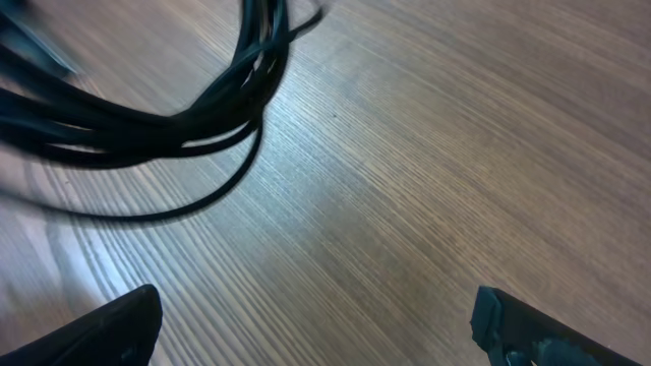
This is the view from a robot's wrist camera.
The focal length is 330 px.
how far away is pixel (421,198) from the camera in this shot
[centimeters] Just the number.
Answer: 27.2
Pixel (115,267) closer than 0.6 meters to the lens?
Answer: Yes
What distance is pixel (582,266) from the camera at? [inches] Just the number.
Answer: 9.3
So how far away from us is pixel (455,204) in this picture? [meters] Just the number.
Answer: 0.266
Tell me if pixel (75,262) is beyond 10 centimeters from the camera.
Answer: Yes
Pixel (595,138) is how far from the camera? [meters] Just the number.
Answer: 0.263
